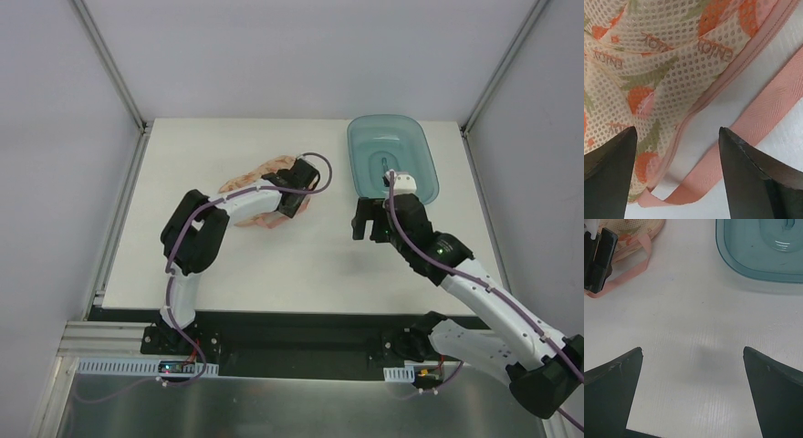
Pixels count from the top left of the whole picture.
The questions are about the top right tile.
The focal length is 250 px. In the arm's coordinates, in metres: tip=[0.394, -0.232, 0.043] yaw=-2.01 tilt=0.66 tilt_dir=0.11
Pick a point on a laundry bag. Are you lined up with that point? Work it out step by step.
Laundry bag: pixel (634, 43)
Going straight down, the gripper lands at: (677, 131)
Error right in the image ≈ -0.020 m
Error up in the image ≈ 0.052 m
Image right, in the arm's axes = (cos(yaw), sin(yaw)) = (cos(-2.01), sin(-2.01)) = (-0.425, -0.905)
Image up, in the arm's axes = (-sin(yaw), cos(yaw)) = (0.905, -0.425)
Move = error right · image right + error up · image up = -0.020 · (-0.425, -0.905) + 0.052 · (0.905, -0.425) = (0.056, -0.004) m
New position = tip + move = (0.394, -0.232) + (0.056, -0.004) = (0.450, -0.236) m
Length of the move = √(0.056² + (-0.004)²) = 0.056 m
Lined up (within 0.02 m)? 0.056 ≥ 0.02, so no
